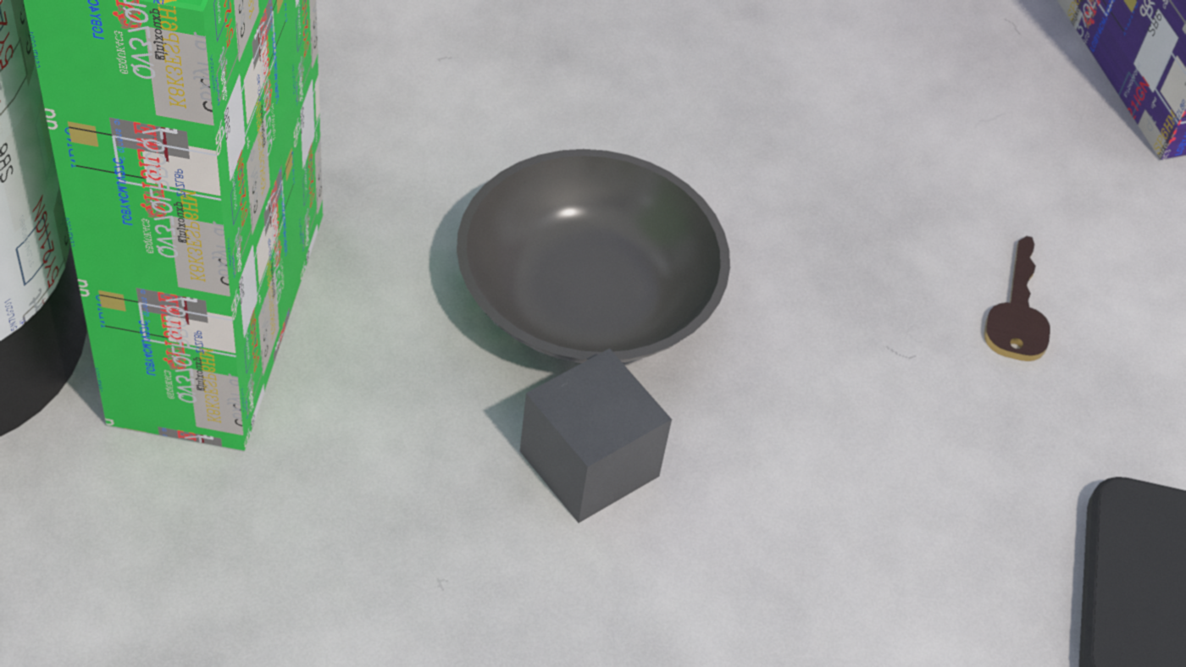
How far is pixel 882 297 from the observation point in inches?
23.53

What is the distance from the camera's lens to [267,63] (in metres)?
0.477

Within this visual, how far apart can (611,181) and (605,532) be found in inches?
4.77

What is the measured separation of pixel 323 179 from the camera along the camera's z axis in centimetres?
60.6

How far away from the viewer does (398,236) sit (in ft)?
1.951

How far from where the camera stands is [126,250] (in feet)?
1.561

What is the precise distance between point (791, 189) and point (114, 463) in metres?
0.234

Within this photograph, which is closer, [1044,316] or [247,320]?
[247,320]

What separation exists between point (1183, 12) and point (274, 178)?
303 mm

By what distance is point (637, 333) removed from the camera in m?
0.574

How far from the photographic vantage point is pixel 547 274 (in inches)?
23.05

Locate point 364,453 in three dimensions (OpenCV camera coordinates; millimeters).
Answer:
(-66, 34, 544)

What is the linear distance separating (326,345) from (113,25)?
17.0cm

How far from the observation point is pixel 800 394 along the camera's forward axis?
1.876ft

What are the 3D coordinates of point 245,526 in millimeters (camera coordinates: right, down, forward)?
(-96, 54, 526)

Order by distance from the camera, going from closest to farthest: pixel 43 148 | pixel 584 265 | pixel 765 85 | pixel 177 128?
pixel 177 128 < pixel 43 148 < pixel 584 265 < pixel 765 85
